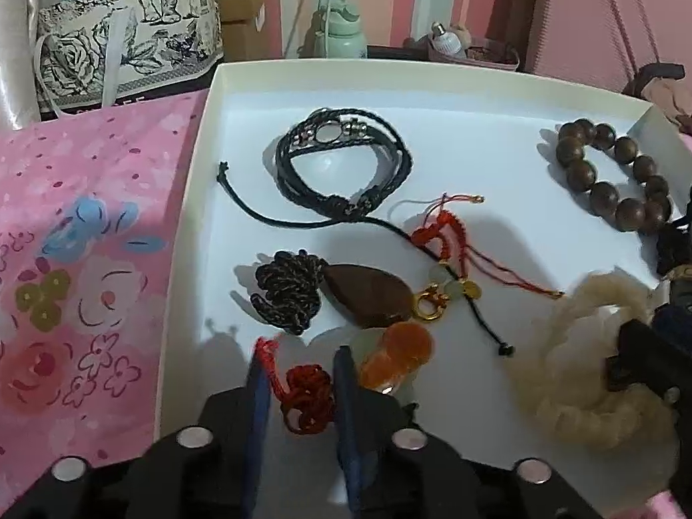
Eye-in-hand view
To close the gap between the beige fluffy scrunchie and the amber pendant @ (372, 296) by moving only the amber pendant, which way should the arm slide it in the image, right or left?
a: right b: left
a: right

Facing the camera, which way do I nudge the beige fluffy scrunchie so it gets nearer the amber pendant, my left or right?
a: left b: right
b: right

